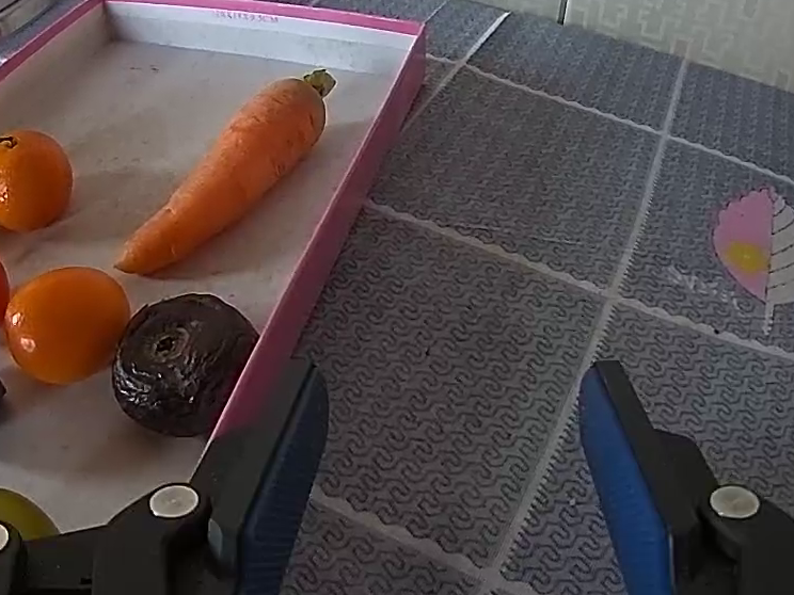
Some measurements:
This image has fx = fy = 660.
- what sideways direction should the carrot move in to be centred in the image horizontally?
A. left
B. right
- B
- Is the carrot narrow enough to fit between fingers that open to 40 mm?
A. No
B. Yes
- B
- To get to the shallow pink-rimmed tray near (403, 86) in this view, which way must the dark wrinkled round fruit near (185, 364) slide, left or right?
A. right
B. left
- A
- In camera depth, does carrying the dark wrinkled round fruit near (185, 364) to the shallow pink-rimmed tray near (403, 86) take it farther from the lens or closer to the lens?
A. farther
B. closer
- A
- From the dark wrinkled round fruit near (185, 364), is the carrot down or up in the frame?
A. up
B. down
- A
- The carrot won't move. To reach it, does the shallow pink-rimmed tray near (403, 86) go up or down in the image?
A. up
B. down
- B
